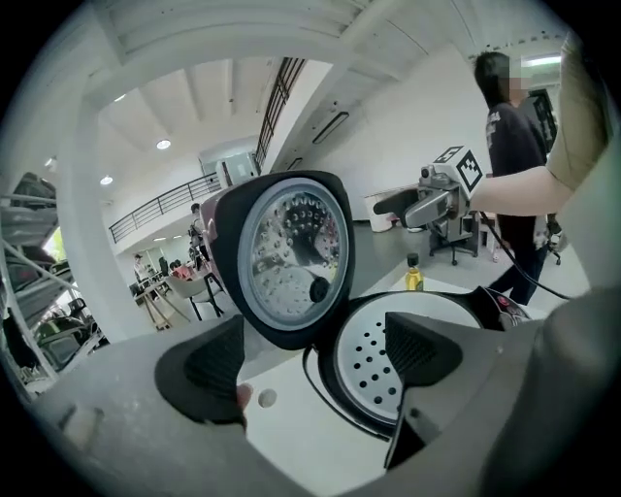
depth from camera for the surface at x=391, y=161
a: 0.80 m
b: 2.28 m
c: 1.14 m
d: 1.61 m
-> b
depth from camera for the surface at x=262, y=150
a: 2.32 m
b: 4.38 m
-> b
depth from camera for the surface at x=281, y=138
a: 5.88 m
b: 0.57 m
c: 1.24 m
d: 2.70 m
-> d
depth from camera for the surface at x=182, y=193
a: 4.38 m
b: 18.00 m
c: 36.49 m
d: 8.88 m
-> a
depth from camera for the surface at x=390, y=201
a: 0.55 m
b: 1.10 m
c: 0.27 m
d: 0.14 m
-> c
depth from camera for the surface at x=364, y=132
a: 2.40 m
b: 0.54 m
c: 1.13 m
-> a
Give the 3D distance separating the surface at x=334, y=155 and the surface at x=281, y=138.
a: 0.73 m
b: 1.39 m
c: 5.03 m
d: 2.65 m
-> b
